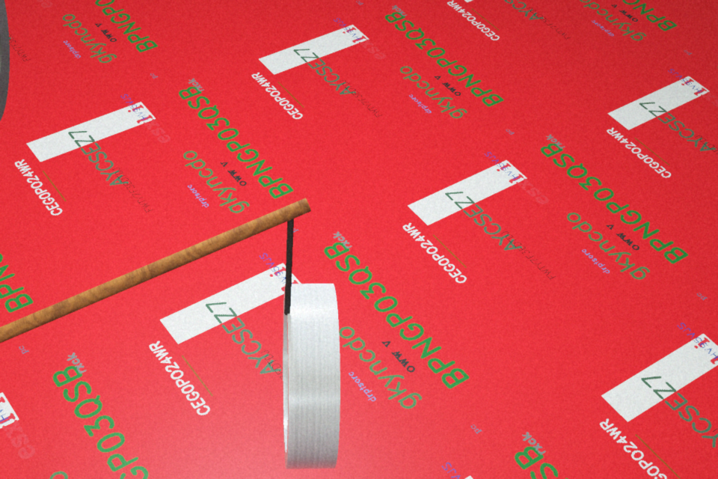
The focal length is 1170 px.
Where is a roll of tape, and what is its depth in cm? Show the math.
Location: (311, 378)
Opposite edges: (311, 284), (311, 468)
Size in the image = 468 - 284 = 184 px
True size: about 8.9 cm
Distance = focal length * true size / size in the image = 1170 * 8.9 / 184 = 56.6 cm
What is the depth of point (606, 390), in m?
0.88
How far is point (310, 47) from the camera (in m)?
1.16
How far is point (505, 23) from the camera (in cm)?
121.1
